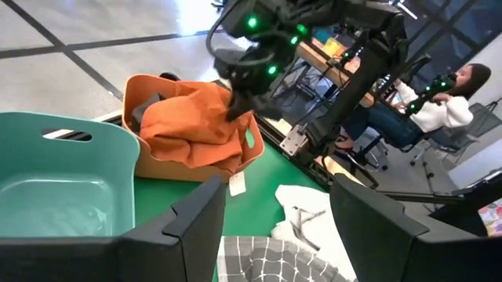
Input: Along the approach axis only, how far from the fingertips to the rust-orange towel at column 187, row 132?
Output: Roughly 34.0 cm.
Input: Should the end effector go left or right so it's aligned with the rust-orange towel?
Output: Left.
Input: Tell me which way, left or right, the TCP should go for the teal basket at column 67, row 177.
Output: Left.
Input: By how much should the gripper move forward to bring its tips level with the teal basket?
Output: Roughly 26.9 cm.
